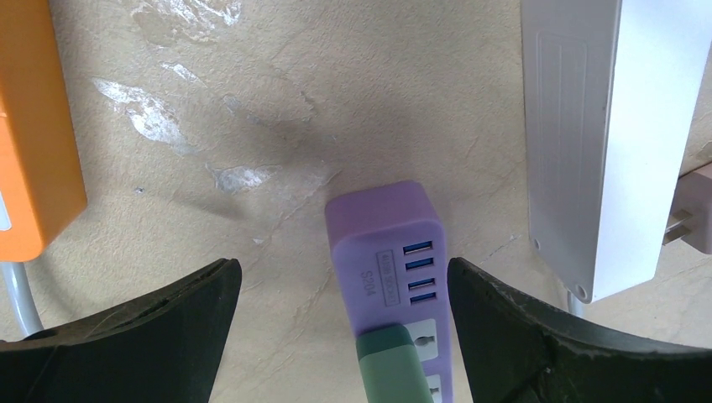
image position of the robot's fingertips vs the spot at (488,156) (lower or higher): lower
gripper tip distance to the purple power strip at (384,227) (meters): 0.02
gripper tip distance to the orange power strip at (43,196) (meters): 0.11
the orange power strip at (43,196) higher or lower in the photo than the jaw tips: higher
